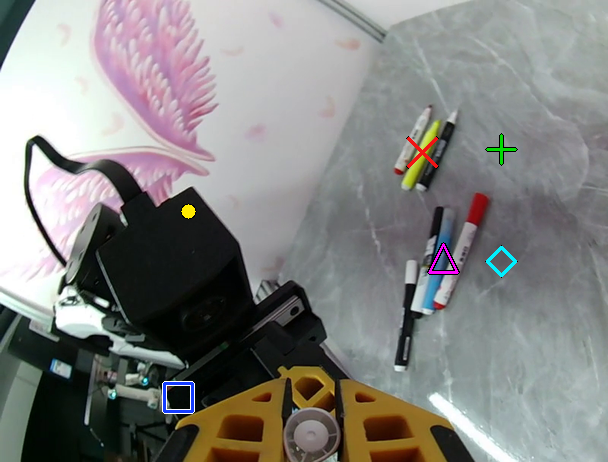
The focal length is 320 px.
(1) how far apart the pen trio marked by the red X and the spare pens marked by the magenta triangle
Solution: distance from the pen trio marked by the red X to the spare pens marked by the magenta triangle is roughly 170 millimeters
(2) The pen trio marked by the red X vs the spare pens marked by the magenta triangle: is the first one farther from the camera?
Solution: Yes.
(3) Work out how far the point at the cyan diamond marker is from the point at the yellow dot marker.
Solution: Going straight from the point at the cyan diamond marker to the point at the yellow dot marker covers 325 millimeters.
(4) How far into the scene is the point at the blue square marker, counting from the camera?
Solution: The point at the blue square marker appears at a camera distance of 128 millimeters.
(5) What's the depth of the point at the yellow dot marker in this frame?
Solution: The distance between the lens and the point at the yellow dot marker is 92 millimeters.
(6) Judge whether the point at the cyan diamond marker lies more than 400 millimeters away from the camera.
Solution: No.
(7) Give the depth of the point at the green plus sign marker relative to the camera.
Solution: In camera coordinates, the point at the green plus sign marker has a depth of 339 millimeters.
